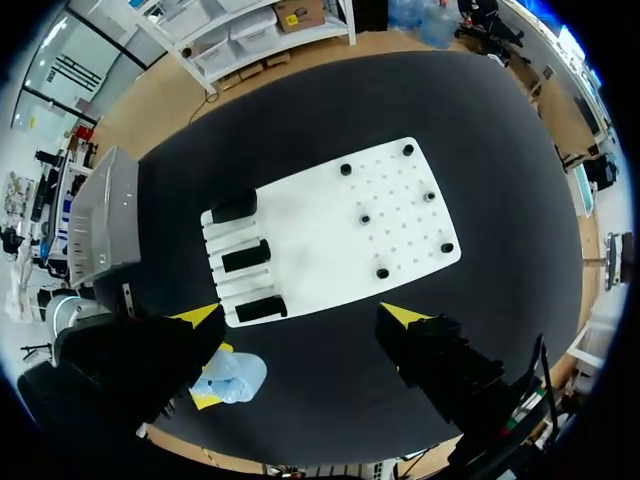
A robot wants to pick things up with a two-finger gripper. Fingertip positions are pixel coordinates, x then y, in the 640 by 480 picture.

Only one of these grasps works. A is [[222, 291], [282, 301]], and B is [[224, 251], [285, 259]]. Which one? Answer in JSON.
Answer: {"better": "B", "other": "misses"}

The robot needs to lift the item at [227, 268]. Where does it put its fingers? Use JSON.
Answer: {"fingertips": [[248, 239], [258, 275]]}

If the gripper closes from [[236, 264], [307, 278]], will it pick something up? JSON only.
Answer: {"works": false, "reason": "misses"}

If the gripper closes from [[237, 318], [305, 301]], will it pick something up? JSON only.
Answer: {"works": true}

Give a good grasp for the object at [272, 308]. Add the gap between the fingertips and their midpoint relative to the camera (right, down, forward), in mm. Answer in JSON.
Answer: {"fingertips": [[261, 288], [272, 323]], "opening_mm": 42, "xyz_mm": [-46, 82, 224]}

